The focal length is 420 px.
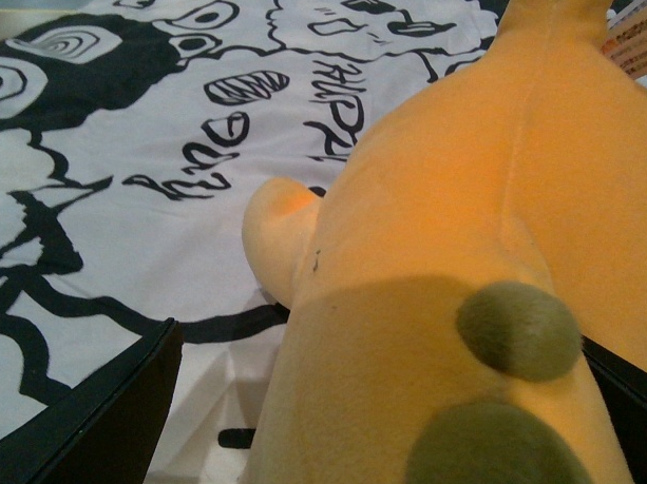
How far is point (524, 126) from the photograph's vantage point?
112 mm

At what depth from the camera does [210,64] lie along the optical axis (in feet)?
1.462

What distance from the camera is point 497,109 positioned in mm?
113

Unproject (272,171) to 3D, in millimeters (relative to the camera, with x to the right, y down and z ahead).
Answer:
(-36, -50, 297)

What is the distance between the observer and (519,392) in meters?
0.065

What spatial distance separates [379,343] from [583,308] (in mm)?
62

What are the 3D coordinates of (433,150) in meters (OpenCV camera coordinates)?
(0.027, -0.023, 0.104)

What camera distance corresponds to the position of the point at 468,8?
60.7 cm

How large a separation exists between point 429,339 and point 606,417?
0.037 m

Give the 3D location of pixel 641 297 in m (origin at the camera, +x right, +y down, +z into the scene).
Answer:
(0.079, 0.014, 0.103)

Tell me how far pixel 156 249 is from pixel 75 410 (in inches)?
6.57

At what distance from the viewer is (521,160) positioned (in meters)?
0.107

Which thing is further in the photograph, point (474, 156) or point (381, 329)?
point (474, 156)

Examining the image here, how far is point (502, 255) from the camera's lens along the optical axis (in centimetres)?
8.3

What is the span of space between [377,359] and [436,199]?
0.040 m

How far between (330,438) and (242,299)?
0.473ft

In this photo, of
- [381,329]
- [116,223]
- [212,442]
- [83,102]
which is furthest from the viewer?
[83,102]

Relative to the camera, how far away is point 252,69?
43.7 cm

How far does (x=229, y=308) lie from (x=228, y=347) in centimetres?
2.2

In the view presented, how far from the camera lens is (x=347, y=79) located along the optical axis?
424mm

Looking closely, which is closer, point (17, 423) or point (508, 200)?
point (508, 200)

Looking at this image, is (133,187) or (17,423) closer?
(17,423)

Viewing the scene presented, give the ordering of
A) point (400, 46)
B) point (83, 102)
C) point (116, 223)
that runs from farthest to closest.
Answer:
point (400, 46) → point (83, 102) → point (116, 223)
